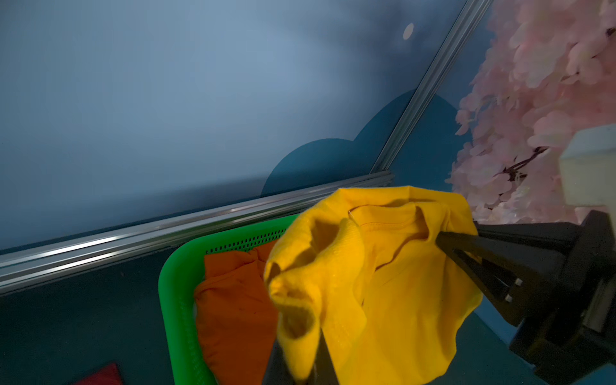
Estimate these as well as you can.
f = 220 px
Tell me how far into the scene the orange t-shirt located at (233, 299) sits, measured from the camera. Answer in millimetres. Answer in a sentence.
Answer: It's 335 millimeters away.
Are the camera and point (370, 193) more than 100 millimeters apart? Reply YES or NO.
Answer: YES
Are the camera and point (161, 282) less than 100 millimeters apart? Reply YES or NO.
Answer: NO
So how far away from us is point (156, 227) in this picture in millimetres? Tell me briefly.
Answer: Somewhere near 367 millimeters.
